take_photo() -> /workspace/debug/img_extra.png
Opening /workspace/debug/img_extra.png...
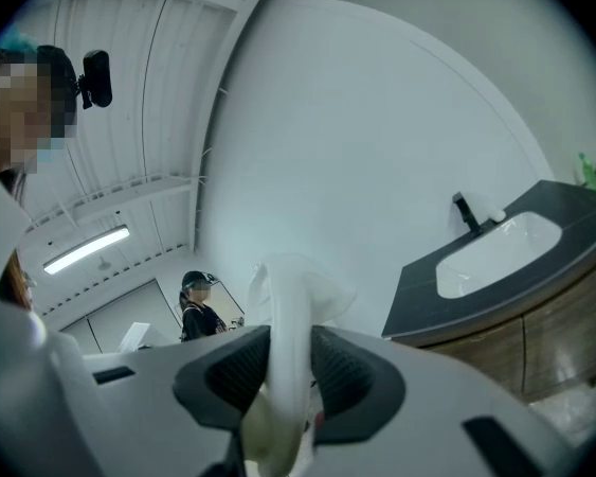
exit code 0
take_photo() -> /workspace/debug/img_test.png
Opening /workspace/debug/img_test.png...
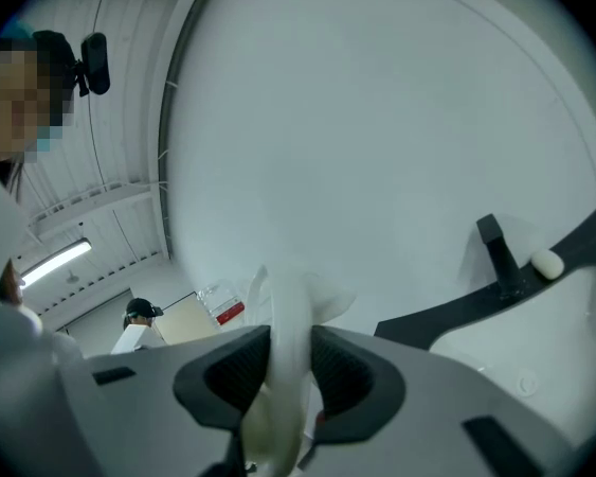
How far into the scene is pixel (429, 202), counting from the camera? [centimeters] ~29.8 cm
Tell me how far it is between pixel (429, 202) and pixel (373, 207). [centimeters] ~13.2 cm
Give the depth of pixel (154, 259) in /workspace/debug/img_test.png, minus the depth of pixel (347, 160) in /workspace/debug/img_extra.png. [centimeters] 160.9 cm
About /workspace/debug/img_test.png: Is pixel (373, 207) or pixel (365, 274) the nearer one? pixel (373, 207)
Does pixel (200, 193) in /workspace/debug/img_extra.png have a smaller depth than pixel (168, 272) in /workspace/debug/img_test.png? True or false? true
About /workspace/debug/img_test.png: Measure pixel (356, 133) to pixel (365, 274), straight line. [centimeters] ~38.4 cm
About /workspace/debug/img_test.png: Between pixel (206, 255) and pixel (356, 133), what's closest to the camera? pixel (356, 133)
